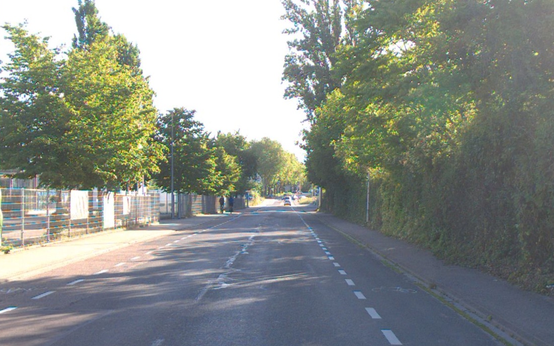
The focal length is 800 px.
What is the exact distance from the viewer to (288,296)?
12.0 metres

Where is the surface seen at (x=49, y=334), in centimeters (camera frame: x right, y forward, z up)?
(-247, 880, -168)

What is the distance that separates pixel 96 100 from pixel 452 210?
15.4 meters

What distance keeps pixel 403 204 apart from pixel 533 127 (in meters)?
16.7

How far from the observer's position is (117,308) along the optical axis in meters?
10.8

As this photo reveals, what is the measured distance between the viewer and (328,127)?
181 feet

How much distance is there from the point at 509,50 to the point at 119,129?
18.0 metres

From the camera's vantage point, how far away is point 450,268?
16.3 metres

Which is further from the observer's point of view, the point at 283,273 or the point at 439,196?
the point at 439,196

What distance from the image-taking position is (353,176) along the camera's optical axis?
5326cm

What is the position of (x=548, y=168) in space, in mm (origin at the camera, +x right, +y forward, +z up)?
(4786, 14018, 78)

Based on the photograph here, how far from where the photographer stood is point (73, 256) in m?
20.6

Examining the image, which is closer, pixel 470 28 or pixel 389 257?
pixel 470 28

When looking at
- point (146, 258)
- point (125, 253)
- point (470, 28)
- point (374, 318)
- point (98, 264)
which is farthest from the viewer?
point (125, 253)

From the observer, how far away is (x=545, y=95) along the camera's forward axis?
14671mm

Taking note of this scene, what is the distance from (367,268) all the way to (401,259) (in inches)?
101

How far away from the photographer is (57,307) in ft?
36.0

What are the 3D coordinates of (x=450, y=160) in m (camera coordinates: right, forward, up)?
(4.63, 21.37, 0.34)

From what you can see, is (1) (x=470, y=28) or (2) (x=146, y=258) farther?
(2) (x=146, y=258)

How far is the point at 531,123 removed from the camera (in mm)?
15354

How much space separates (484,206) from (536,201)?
13.7 ft

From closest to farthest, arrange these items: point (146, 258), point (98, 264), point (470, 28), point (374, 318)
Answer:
point (374, 318) → point (470, 28) → point (98, 264) → point (146, 258)

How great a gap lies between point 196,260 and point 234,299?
22.8 ft
